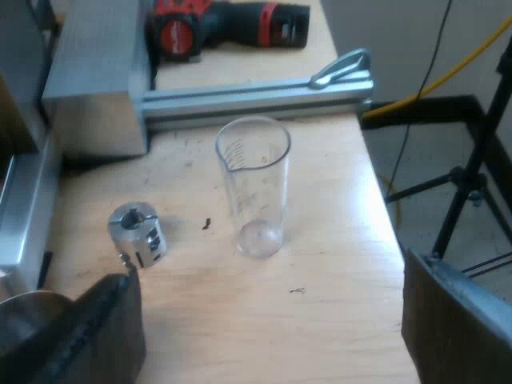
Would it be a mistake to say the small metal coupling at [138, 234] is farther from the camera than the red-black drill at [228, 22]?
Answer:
yes
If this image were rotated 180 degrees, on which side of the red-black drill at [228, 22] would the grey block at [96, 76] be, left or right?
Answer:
right
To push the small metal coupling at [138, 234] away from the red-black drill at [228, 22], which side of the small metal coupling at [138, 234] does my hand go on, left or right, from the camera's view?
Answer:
right
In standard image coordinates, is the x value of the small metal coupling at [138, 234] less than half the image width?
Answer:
yes
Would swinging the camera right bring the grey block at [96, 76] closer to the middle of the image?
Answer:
no
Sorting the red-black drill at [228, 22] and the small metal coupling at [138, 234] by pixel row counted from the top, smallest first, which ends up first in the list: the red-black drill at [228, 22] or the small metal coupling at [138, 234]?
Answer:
the red-black drill
